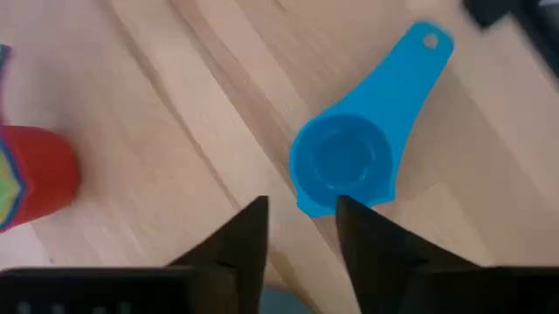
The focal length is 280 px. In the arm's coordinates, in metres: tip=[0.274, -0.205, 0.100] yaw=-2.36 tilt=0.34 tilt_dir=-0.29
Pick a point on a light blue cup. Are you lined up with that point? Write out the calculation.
Light blue cup: pixel (355, 157)
Spot straight below the gripper: (318, 179)
Gap right in the picture: about 0.026 m
Gap up in the picture: about 0.015 m
Picture right, in the arm's axes = (cos(yaw), sin(yaw)) = (cos(-2.36), sin(-2.36)) = (-0.710, -0.704)
Picture up, in the arm's axes = (-sin(yaw), cos(yaw)) = (0.704, -0.710)
Move = gap right * picture right + gap up * picture up = 0.026 * (-0.710, -0.704) + 0.015 * (0.704, -0.710) = (-0.008, -0.029) m
Goal = tip + move = (0.274, -0.205) + (-0.008, -0.029) = (0.266, -0.234) m
Distance to move = sqrt((-0.008)^2 + (-0.029)^2) = 0.030 m
Lined up (within 0.02 m)? 0.030 >= 0.02, so no
